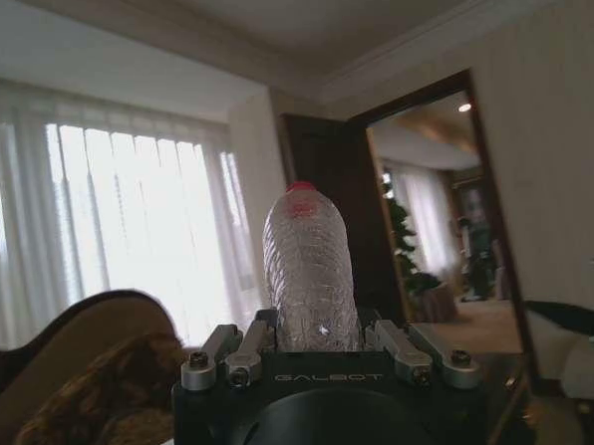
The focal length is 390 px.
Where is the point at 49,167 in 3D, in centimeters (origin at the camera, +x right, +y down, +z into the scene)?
(-147.6, -32.7, 232.7)

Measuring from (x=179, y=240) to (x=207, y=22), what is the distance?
1484 millimetres

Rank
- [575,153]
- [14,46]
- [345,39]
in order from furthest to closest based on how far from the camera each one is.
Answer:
[345,39], [575,153], [14,46]

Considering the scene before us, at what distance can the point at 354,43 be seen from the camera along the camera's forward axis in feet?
8.922

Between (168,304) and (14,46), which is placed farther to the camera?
(168,304)

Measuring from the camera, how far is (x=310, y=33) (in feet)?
8.284

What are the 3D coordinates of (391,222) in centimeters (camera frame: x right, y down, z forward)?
(74.5, 0.0, 311.4)

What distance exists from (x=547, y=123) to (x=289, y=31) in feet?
5.338

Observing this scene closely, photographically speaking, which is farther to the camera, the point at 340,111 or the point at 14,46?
the point at 340,111

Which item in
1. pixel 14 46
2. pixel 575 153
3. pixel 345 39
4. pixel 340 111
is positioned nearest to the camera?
pixel 14 46

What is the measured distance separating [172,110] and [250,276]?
4.810ft

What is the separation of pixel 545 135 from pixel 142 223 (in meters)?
2.592

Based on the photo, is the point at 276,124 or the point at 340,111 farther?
the point at 340,111

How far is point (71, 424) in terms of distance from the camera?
4.434 feet

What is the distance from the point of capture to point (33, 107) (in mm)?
2326

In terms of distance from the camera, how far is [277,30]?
7.968 ft

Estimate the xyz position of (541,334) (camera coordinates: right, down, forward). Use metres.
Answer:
(1.439, 0.663, 2.290)

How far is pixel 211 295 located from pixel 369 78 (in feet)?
6.623

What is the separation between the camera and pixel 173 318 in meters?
2.707

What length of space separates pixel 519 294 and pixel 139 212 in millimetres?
2525

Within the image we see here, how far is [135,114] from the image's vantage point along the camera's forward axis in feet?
9.306

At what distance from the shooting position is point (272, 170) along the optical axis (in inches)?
102.57

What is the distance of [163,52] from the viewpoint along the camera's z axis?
2012 millimetres
